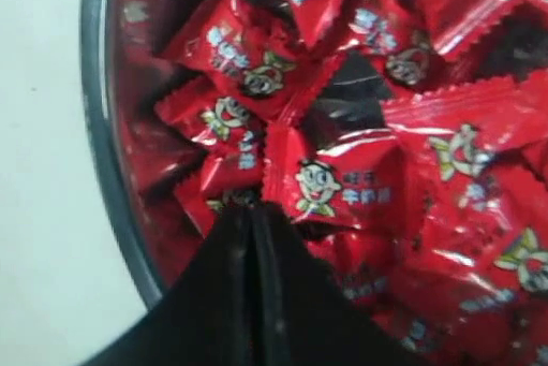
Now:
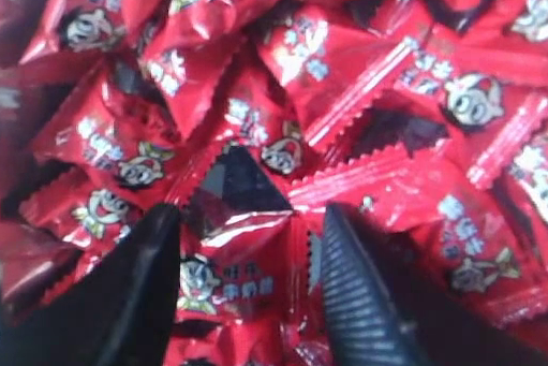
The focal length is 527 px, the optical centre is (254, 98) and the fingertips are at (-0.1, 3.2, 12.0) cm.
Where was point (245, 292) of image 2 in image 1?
[364, 198]
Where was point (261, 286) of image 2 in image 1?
[379, 194]
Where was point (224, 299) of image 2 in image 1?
[343, 204]
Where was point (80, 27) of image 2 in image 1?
out of view
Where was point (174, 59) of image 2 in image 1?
out of view
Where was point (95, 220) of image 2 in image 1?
[221, 123]
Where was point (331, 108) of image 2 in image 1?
[466, 17]
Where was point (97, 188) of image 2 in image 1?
[222, 95]
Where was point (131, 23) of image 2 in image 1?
out of view
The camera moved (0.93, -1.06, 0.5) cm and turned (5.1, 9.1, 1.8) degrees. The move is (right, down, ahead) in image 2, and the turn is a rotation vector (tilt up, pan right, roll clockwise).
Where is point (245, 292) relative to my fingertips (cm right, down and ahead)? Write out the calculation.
Same point in image 1: (364, 198)
Lens distortion: small
With the camera's turn undone = (364, 198) rotated by (-5.1, -9.1, -1.8) degrees = (284, 243)
Parallax in y = 243 - 292 = -49 px
Pixels from centre = 243 - 98 = 145 px
Depth = (focal length · move down - pixels from centre · move ahead) / parallax = (527 · (-1.06) - 145 · 0.5) / (-49) = (-558.62 - 72.5) / (-49) = -631.12 / (-49) = 12.9 cm
Right of the camera = (x - centre x) · depth / focal length = (245 - 254) · 12.9 / 527 = -0.2 cm
Down from the camera = (y - centre y) · depth / focal length = (292 - 98) · 12.9 / 527 = 4.7 cm
From the fingertips = (right, down, depth) - fingertips = (-0.2, 4.7, 12.9) - (-0.1, 3.2, 12.0) = (-0.1, 1.5, 0.9) cm
Between the fingers? maybe
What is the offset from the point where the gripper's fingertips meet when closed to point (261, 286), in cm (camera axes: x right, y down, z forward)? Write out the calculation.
Same point in image 1: (379, 194)
Lens distortion: small
With the camera's turn undone = (379, 194) rotated by (-5.1, -9.1, -1.8) degrees = (298, 238)
Parallax in y = 238 - 286 = -48 px
Pixels from centre = 238 - 98 = 140 px
Depth = (focal length · move down - pixels from centre · move ahead) / parallax = (527 · (-1.06) - 140 · 0.5) / (-48) = (-558.62 - 70) / (-48) = -628.62 / (-48) = 13.1 cm
Right of the camera = (x - centre x) · depth / focal length = (261 - 254) · 13.1 / 527 = 0.2 cm
Down from the camera = (y - centre y) · depth / focal length = (286 - 98) · 13.1 / 527 = 4.7 cm
From the fingertips = (right, down, depth) - fingertips = (0.2, 4.7, 13.1) - (-0.1, 3.2, 12.0) = (0.3, 1.5, 1.1) cm
Between the fingers? maybe
